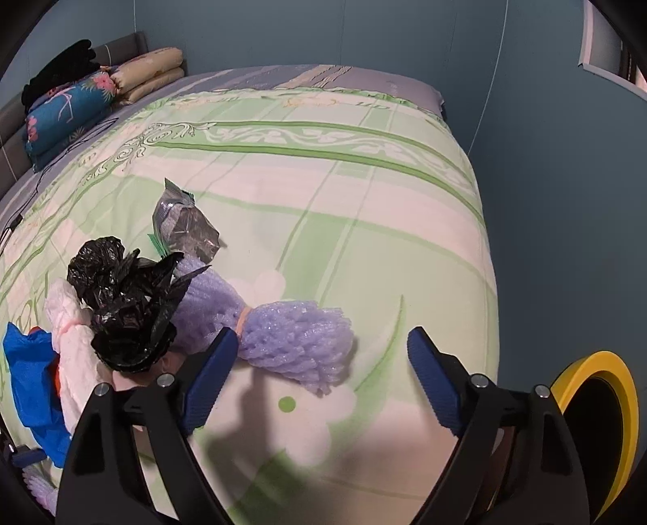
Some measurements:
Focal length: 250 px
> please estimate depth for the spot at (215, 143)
Approximately 13.0 in
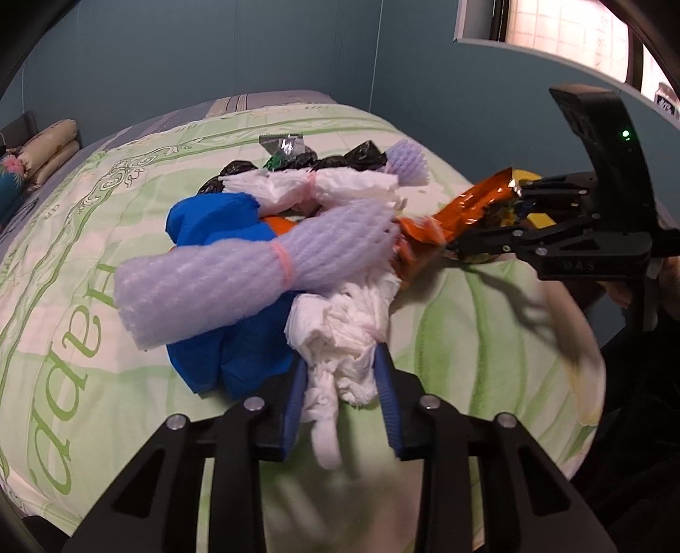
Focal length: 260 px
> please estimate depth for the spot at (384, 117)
Approximately 50.3 in
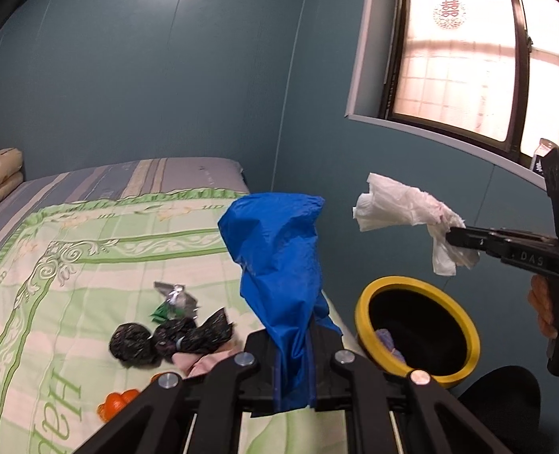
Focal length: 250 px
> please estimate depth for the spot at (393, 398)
Approximately 2.2 in
